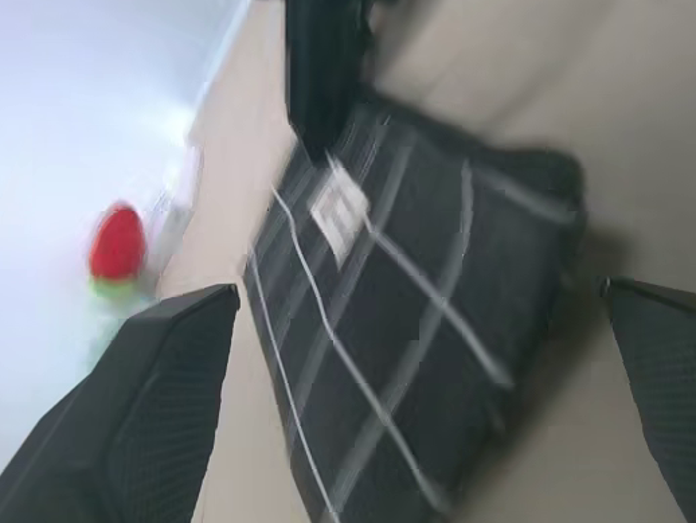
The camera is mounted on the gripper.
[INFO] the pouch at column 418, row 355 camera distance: 12.5 cm.
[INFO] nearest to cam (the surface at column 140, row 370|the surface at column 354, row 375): The surface at column 140, row 370.
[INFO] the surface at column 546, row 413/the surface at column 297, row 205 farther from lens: The surface at column 297, row 205.
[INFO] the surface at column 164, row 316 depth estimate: 7.5 cm.
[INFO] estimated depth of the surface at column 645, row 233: 9.6 cm.
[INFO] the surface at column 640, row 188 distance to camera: 10.0 cm.
